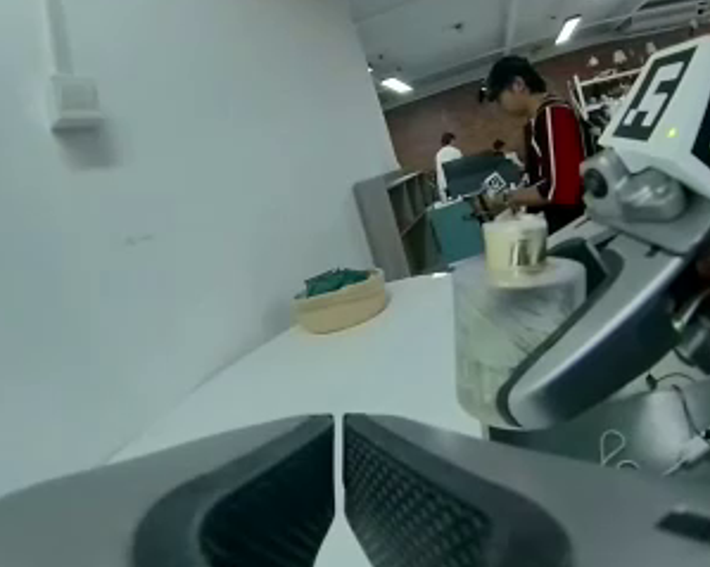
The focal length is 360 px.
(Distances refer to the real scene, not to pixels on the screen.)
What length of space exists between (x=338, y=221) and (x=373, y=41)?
10.768 ft

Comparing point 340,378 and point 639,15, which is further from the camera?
point 639,15

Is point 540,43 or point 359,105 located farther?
point 540,43

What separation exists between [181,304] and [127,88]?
0.467 meters

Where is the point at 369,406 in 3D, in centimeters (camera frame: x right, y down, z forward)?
(2.2, 18.3, 52.5)

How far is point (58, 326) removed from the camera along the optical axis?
1.501ft

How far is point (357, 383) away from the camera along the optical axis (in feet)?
1.948

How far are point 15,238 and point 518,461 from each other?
2.090 ft

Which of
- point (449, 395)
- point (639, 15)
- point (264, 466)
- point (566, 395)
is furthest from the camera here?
point (639, 15)

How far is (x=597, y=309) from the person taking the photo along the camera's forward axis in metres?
0.138

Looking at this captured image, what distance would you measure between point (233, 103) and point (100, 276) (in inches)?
24.45

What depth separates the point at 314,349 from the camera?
29.61 inches

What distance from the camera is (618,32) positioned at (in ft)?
11.790

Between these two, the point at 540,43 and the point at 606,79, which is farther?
the point at 540,43

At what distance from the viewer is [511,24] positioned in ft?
11.341

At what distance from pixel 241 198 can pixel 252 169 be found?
0.113m

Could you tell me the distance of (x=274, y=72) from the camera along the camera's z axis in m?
1.092

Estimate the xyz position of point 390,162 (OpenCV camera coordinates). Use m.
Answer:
(0.232, -0.760, 2.163)

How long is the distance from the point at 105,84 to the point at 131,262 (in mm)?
360

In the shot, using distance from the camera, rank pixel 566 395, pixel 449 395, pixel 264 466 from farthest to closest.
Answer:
1. pixel 449 395
2. pixel 566 395
3. pixel 264 466

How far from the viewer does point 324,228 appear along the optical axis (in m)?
1.275

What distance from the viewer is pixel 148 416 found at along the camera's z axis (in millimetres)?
584

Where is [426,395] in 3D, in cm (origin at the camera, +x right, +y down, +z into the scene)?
(10.3, 16.3, 51.5)
